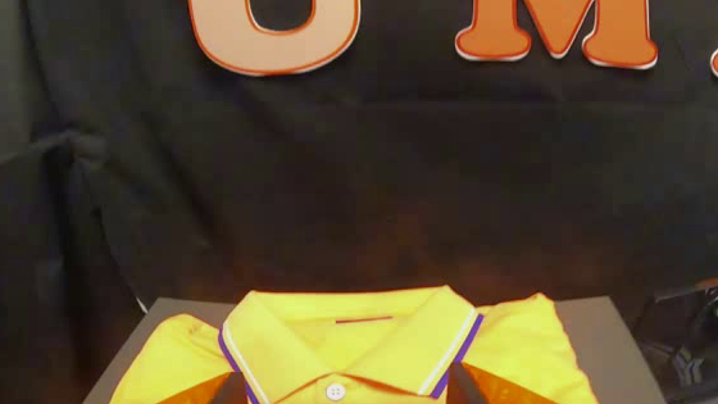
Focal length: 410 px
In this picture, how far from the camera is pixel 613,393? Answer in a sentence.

It's about 21 cm away.

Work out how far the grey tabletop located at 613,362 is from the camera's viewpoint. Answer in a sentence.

I'd estimate 23 cm.

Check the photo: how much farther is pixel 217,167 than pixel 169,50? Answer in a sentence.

Pixel 217,167 is 9 cm farther back.

